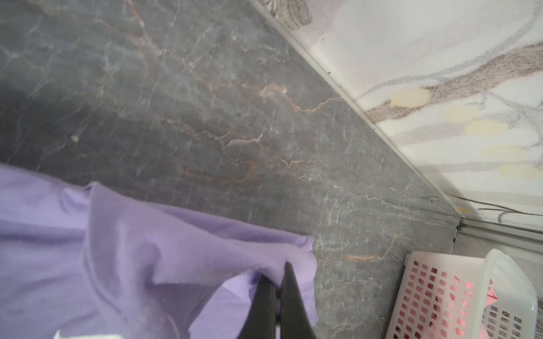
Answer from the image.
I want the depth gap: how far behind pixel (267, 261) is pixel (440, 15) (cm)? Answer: 3.3 cm
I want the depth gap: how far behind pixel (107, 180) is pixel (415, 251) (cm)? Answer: 16.3 cm
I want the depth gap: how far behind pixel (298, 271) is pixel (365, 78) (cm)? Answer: 3.3 cm
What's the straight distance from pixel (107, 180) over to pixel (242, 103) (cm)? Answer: 13.7 cm
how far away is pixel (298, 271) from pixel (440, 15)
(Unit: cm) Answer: 27.1 cm
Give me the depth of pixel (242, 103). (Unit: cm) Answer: 20.9 cm
